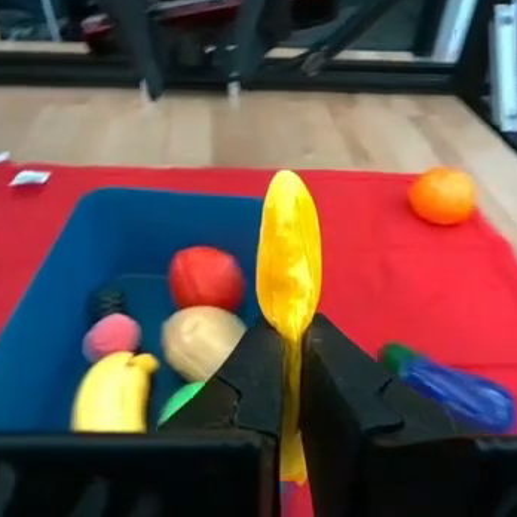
<question>If you cropped inward from the right edge of this photo, which would be cut off first, the toy or the orange fruit at column 443, row 187?</question>
<answer>The orange fruit.</answer>
<question>If two balls were rolled at equal speed straight from the camera, one to the orange fruit at column 443, row 187 and one to the toy, which object would be hit later, the toy or the orange fruit at column 443, row 187?</question>
<answer>The orange fruit.</answer>
<question>Would pushing the orange fruit at column 443, row 187 to the right, as seen from the camera, move it toward the toy?</question>
<answer>No.</answer>
